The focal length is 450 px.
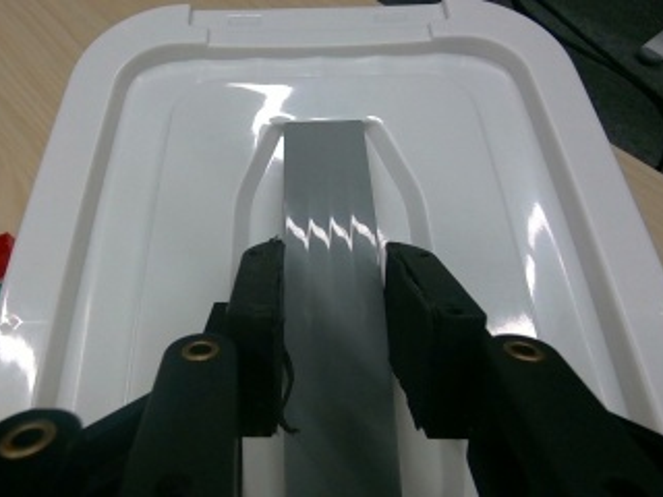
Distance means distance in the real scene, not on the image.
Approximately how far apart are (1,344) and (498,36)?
22.1cm

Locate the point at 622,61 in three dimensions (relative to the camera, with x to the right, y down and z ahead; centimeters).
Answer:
(84.1, -54.5, 136.8)

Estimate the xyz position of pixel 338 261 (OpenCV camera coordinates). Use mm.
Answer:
(2, 4, 122)

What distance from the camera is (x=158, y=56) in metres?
0.20

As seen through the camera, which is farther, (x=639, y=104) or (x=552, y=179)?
(x=639, y=104)

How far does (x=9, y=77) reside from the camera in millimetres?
343

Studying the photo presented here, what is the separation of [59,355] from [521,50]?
21.1 cm

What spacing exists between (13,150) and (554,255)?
35.1 centimetres

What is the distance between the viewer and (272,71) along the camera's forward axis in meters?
0.20

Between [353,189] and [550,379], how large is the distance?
0.09 metres

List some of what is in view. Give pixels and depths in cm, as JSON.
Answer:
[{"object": "flat grey handle strip", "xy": [328, 195], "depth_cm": 14.1}]

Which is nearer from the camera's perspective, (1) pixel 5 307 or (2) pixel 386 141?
(1) pixel 5 307

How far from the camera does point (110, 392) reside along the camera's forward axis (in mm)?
127

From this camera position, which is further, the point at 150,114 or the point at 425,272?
the point at 150,114

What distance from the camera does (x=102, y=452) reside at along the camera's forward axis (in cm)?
5.9

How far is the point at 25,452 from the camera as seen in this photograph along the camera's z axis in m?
0.05

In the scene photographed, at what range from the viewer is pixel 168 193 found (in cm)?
17.0

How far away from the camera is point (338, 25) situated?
0.666ft
